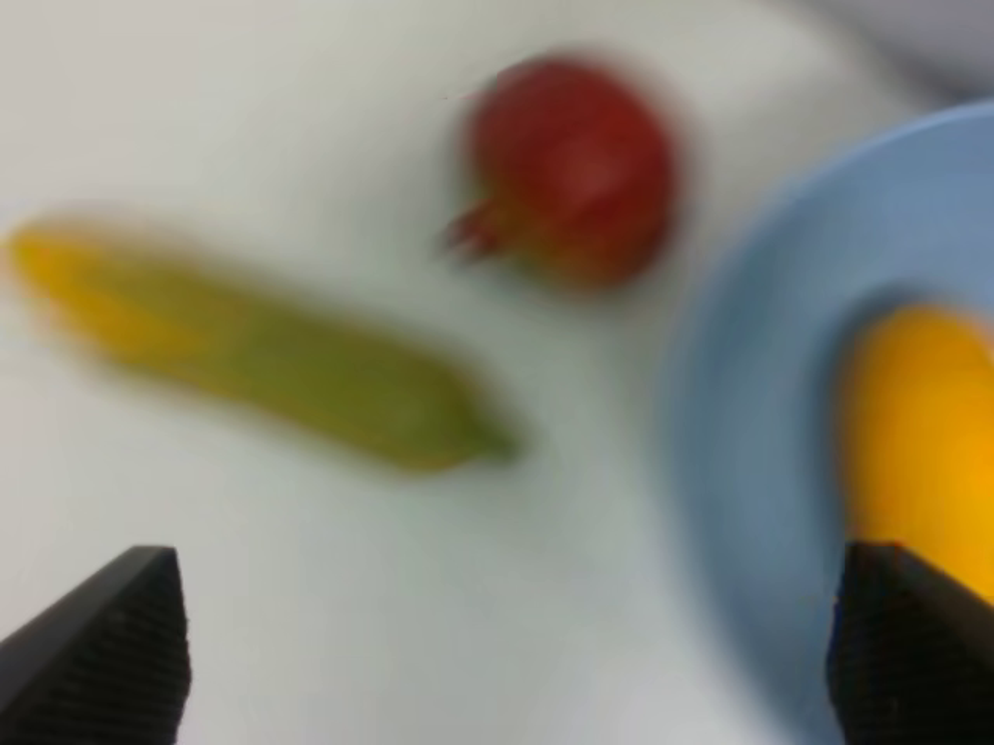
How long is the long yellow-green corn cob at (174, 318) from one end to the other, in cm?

16.9

